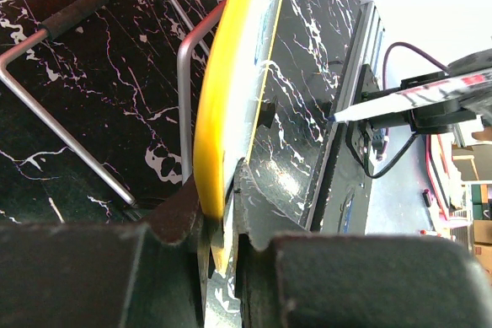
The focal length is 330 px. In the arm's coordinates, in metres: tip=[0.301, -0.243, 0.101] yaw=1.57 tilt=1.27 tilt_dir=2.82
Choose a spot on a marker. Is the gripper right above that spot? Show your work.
Marker: pixel (440, 91)
Where the gripper would land: (116, 183)
Offset right in the image ≈ 0.067 m
Offset up in the image ≈ 0.038 m
Image right, in the arm's axes = (cos(yaw), sin(yaw)) = (cos(1.57), sin(1.57)) = (0.001, 1.000)
Image up, in the arm's axes = (-sin(yaw), cos(yaw)) = (-1.000, 0.001)
Move = offset right × image right + offset up × image up = 0.067 × (0.001, 1.000) + 0.038 × (-1.000, 0.001) = (-0.038, 0.067) m
Goal = tip + move = (0.301, -0.243) + (-0.038, 0.067) = (0.263, -0.176) m
Length of the move = √((-0.038)² + 0.067²) = 0.077 m
Lined up (within 0.02 m)? 0.077 ≥ 0.02, so no
